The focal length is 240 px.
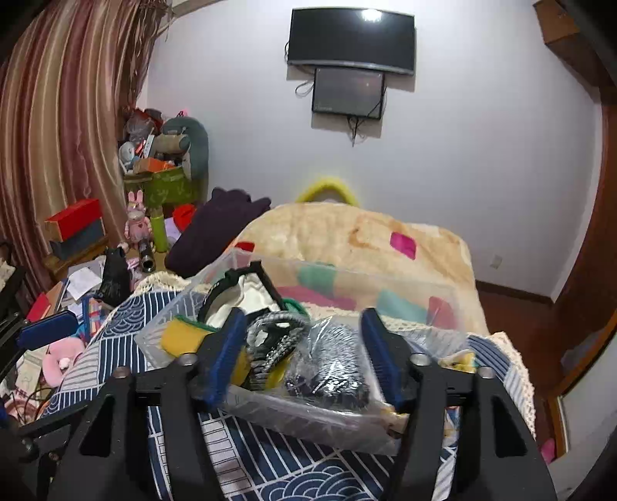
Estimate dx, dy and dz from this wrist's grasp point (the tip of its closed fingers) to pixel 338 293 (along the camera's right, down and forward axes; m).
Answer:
(0.039, 0.005, 0.128)

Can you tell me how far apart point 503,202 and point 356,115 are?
1091 millimetres

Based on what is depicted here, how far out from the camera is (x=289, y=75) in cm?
114.3

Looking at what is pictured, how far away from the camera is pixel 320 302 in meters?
0.267

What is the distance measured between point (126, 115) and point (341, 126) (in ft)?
5.455

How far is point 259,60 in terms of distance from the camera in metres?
1.122

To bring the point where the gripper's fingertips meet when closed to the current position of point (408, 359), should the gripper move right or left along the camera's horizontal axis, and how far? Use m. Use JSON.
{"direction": "right", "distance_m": 0.037}

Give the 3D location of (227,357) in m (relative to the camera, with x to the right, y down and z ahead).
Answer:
(-0.028, 0.039, 0.082)

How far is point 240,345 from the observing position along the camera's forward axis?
9.7 centimetres

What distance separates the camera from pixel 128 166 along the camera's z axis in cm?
127.2

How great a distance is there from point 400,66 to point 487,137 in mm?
656

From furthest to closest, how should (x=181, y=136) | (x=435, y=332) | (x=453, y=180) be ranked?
(x=181, y=136) > (x=453, y=180) > (x=435, y=332)

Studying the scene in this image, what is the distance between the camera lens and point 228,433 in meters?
0.153

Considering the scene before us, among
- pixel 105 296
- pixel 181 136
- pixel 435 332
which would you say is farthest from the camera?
pixel 181 136

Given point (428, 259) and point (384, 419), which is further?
point (428, 259)

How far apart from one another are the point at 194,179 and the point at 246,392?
1661 mm

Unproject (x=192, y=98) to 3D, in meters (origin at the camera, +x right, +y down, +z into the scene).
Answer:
(-0.806, -1.162, 1.341)

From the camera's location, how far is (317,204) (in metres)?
0.775

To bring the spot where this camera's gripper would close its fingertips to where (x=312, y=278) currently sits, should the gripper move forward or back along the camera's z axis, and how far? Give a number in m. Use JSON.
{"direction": "forward", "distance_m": 0.129}

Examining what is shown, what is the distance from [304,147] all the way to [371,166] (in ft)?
1.371

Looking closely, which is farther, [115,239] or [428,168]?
[115,239]

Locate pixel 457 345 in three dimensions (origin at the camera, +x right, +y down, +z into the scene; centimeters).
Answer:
(13.0, 7.5, 15.8)

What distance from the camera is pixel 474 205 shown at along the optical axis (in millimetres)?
1193

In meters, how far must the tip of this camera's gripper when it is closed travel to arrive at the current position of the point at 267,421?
0.090

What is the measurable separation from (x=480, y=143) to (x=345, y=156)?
86.3 centimetres

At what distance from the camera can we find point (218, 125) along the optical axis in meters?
1.414

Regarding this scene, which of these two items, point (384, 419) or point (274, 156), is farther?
point (274, 156)
